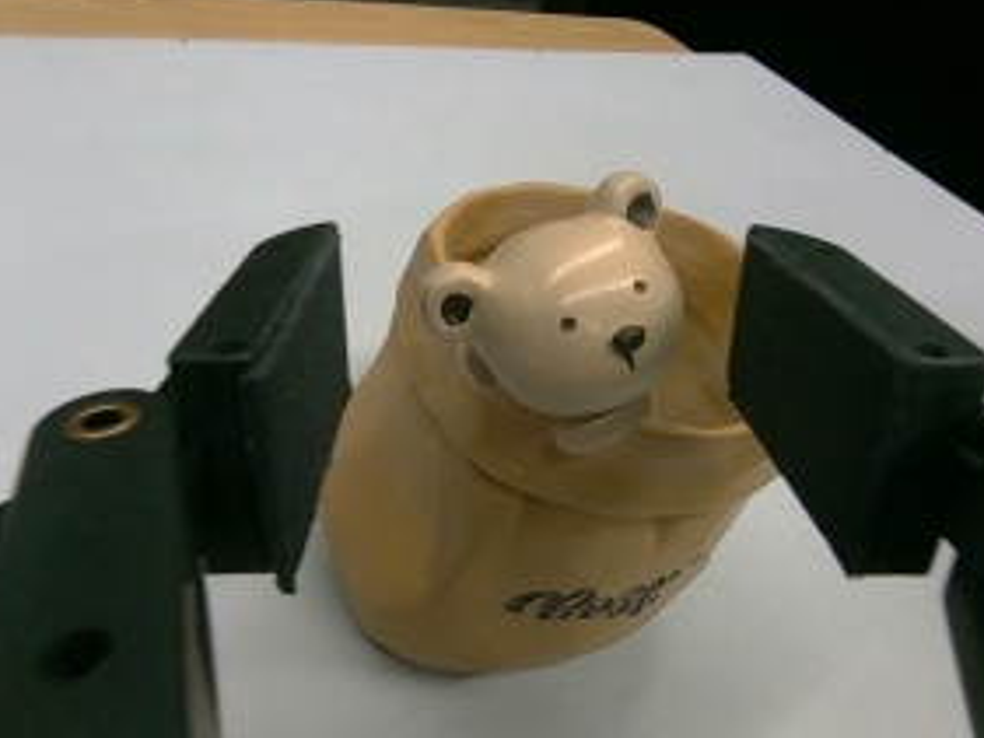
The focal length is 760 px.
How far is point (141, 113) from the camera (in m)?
0.273
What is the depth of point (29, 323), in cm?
19.1
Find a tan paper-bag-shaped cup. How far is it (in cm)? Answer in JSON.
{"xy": [527, 522], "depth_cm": 12.2}
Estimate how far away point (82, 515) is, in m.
0.060
